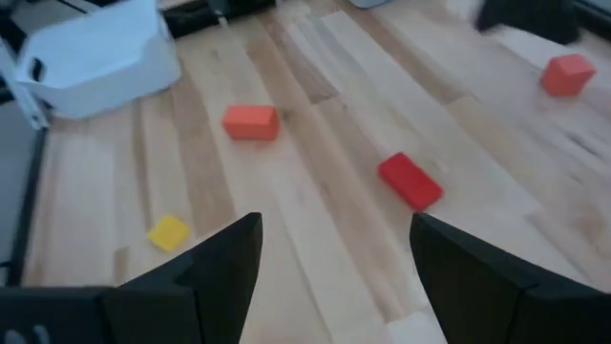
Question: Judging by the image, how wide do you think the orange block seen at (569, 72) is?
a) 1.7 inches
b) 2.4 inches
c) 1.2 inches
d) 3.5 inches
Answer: a

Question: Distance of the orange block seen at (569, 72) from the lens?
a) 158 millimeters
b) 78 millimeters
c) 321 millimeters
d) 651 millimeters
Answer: c

